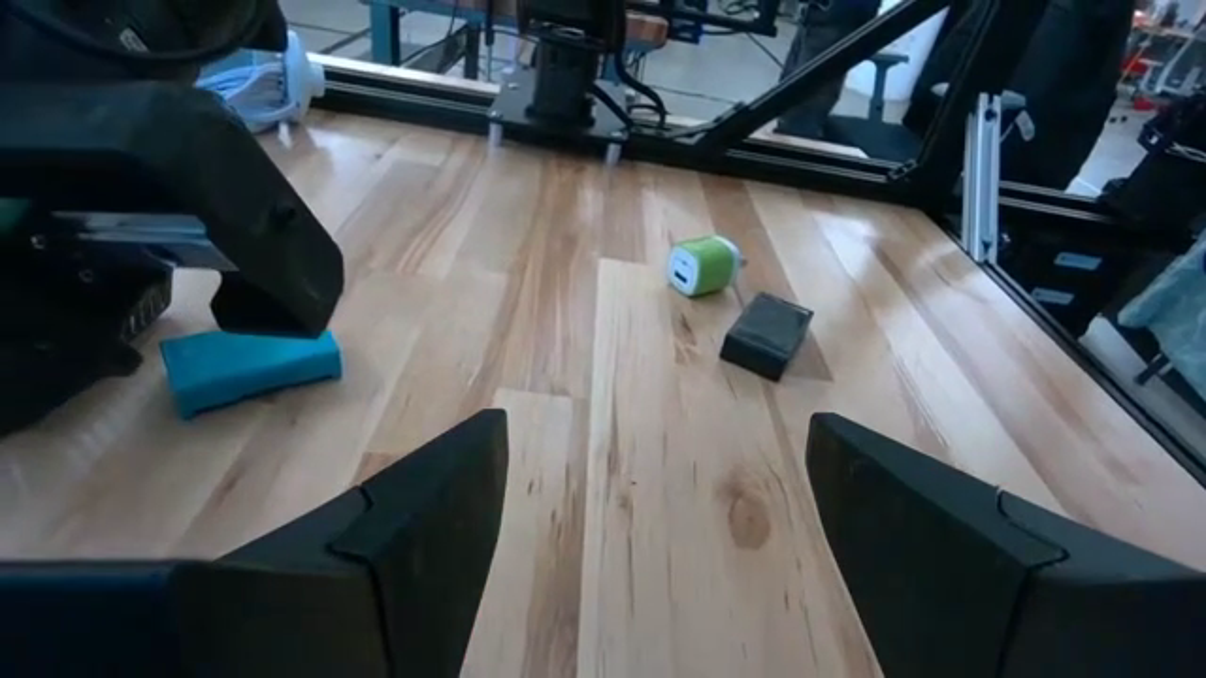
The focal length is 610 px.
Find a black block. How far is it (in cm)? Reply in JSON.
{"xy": [764, 339], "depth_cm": 32.6}
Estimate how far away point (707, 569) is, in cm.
22.3
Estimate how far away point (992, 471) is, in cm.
29.4
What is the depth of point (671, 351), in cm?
33.2
